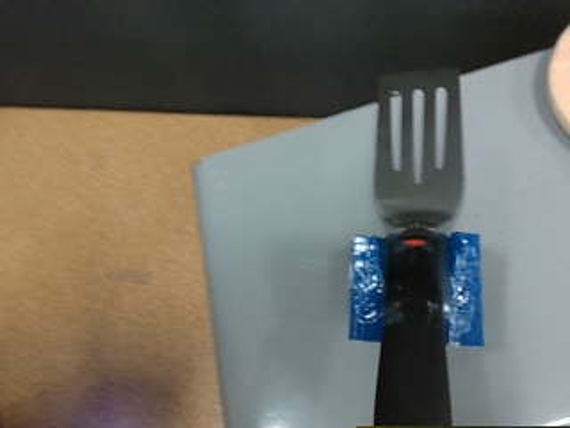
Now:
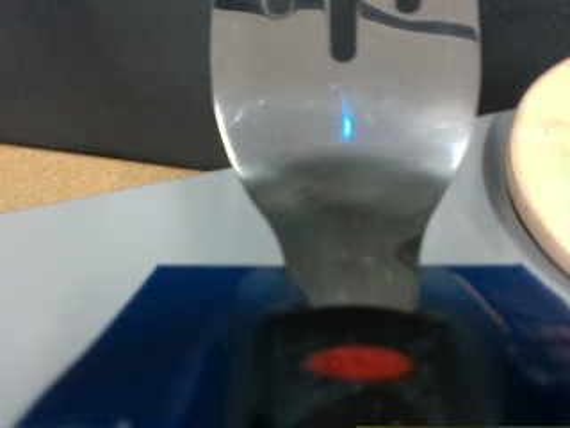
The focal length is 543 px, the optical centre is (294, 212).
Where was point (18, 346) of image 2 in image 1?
[248, 224]
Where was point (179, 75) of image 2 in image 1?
[296, 42]
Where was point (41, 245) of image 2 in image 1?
[250, 167]
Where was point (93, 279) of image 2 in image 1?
[284, 184]
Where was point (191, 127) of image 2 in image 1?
[306, 82]
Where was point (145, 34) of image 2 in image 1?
[271, 13]
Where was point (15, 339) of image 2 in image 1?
[245, 221]
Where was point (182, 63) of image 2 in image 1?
[299, 31]
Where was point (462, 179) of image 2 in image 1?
[519, 100]
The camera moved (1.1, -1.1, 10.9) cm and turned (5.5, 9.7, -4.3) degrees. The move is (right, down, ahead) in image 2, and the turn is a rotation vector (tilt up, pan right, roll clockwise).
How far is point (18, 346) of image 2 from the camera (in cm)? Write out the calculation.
Match in image 1: (248, 224)
Lens distortion: small
With the camera's turn undone = (248, 224) rotated by (-5.5, -9.7, 4.3) degrees = (150, 270)
Parallax in x = 150 - 18 = 132 px
Pixels from centre = 150 - 294 = -144 px
Depth = (focal length * move right - pixels from centre * move ahead) / parallax = (543 * 1.1 - (-144) * 10.9) / 132 = (597.3 - (-1569.6)) / 132 = 2166.9 / 132 = 16.4 cm
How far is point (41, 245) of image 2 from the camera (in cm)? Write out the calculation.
Match in image 1: (250, 167)
Lens distortion: small
With the camera's turn undone = (250, 167) rotated by (-5.5, -9.7, 4.3) degrees = (157, 212)
Parallax in x = 157 - 41 = 116 px
Pixels from centre = 157 - 294 = -137 px
Depth = (focal length * move right - pixels from centre * move ahead) / parallax = (543 * 1.1 - (-137) * 10.9) / 116 = (597.3 - (-1493.3)) / 116 = 2090.6 / 116 = 18.0 cm
